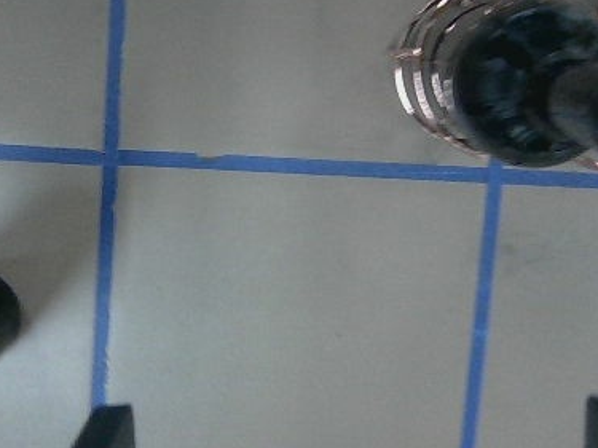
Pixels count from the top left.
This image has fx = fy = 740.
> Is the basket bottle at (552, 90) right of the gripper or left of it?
The answer is right.
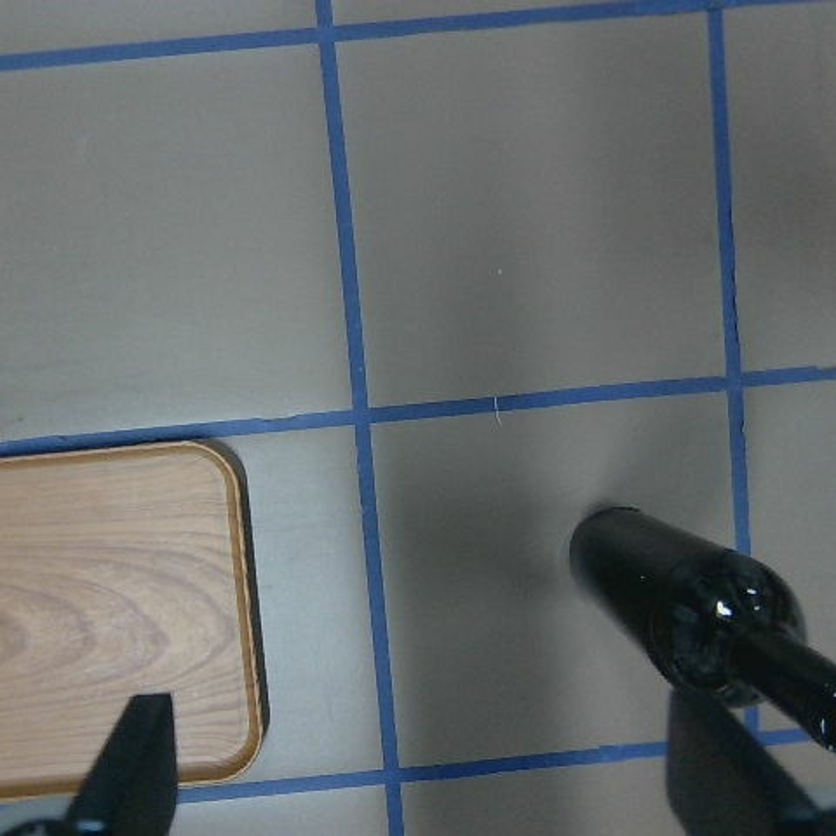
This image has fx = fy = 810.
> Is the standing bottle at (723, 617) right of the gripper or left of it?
The answer is right.
